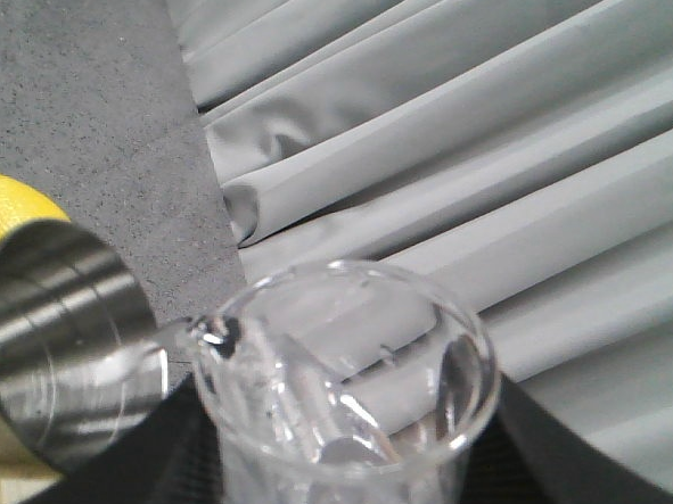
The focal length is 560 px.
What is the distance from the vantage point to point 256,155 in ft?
2.465

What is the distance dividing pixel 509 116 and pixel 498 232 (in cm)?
15.3

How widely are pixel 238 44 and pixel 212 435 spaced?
0.766 metres

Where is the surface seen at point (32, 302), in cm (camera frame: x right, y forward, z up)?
(-5.8, 10.9, -0.9)

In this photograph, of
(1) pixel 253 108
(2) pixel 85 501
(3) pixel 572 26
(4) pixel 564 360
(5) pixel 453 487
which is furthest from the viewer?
(1) pixel 253 108

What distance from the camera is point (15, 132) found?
43.5 cm

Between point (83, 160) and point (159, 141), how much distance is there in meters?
0.155

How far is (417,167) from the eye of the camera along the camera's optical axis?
67.1cm

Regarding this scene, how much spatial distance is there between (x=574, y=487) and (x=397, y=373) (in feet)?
0.175

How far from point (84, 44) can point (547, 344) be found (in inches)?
21.92

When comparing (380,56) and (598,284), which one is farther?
(380,56)

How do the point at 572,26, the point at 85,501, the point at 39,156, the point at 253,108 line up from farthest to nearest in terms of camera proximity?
the point at 253,108 > the point at 572,26 > the point at 39,156 > the point at 85,501

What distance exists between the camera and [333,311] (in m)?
0.118

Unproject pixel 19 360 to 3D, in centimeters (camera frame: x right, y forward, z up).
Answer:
(-6.1, 11.1, -2.1)

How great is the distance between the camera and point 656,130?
21.95 inches

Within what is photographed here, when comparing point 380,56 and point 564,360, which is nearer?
point 564,360

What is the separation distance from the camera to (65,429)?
11.0 centimetres

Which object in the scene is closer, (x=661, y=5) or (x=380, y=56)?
(x=661, y=5)

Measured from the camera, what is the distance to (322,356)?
0.402 ft

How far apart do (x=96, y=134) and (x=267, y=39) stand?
0.318 metres

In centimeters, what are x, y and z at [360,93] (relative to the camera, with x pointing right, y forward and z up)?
(3.1, 70.6, 20.2)

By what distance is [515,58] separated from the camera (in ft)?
1.956

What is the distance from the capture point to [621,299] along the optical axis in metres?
0.535
